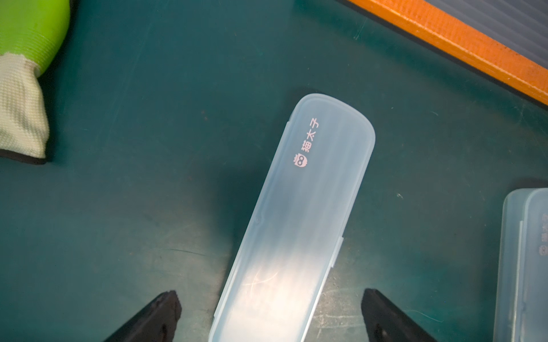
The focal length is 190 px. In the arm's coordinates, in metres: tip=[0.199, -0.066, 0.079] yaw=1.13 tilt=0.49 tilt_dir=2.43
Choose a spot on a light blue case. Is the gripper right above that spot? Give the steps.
Light blue case: at (292, 241)
Going straight down, the gripper lands at: (259, 248)
Gap right in the picture ≈ 0.028 m
Gap up in the picture ≈ 0.004 m
Picture right, in the arm's axes = (cos(yaw), sin(yaw)) = (cos(1.13), sin(1.13)) = (0.427, 0.904)
Picture up, in the arm's axes = (-sin(yaw), cos(yaw)) = (-0.904, 0.427)
Move = gap right * picture right + gap up * picture up = 0.028 * (0.427, 0.904) + 0.004 * (-0.904, 0.427) = (0.008, 0.027) m
Goal = tip + move = (0.199, -0.066) + (0.008, 0.027) = (0.207, -0.039) m
Distance to move = sqrt(0.008^2 + 0.027^2) = 0.028 m
Lined up (within 0.02 m)? 0.028 >= 0.02, so no
